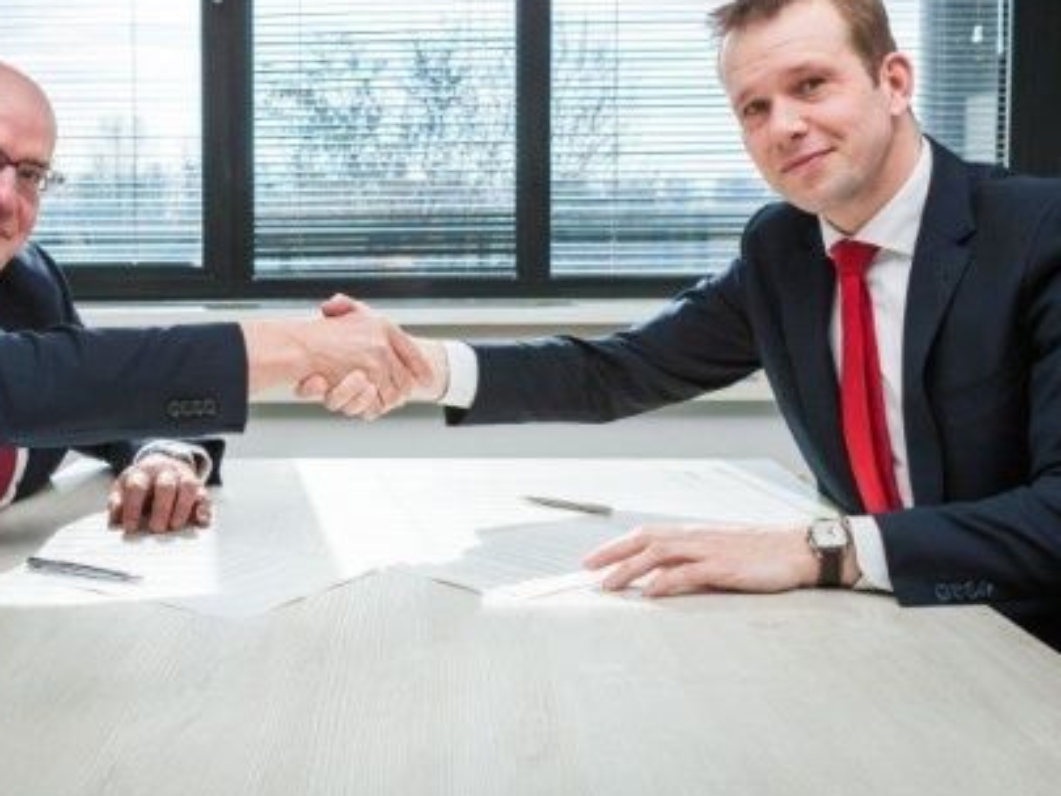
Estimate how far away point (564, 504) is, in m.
1.582
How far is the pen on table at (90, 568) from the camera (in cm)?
130.0
